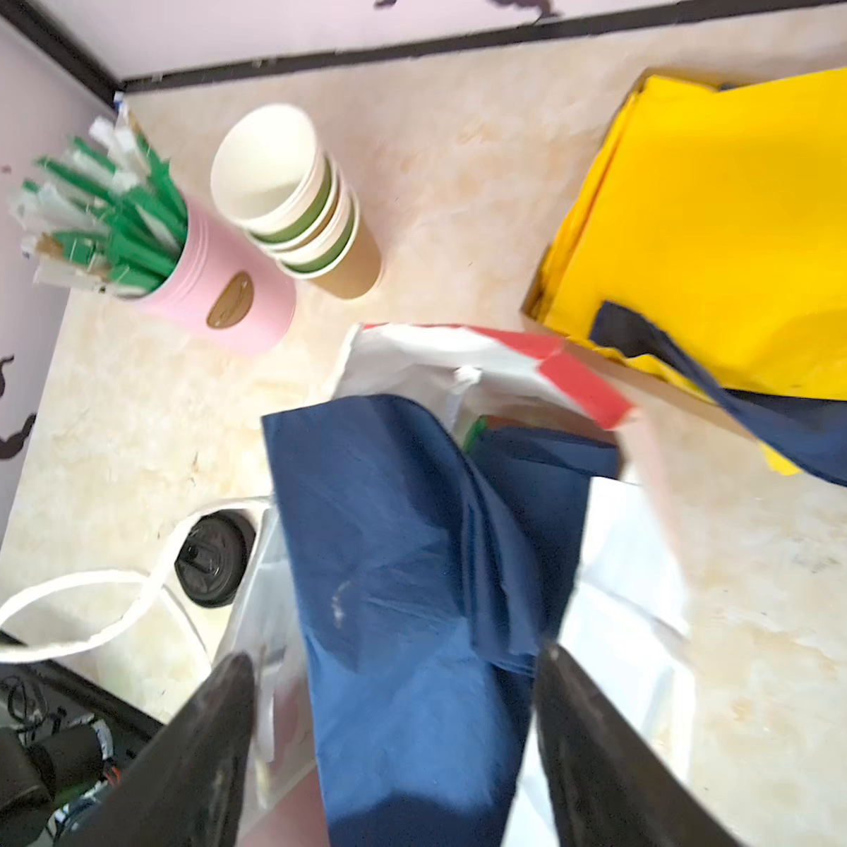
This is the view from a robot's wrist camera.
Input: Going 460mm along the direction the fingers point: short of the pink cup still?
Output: no
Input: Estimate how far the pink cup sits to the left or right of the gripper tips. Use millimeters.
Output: 145mm left
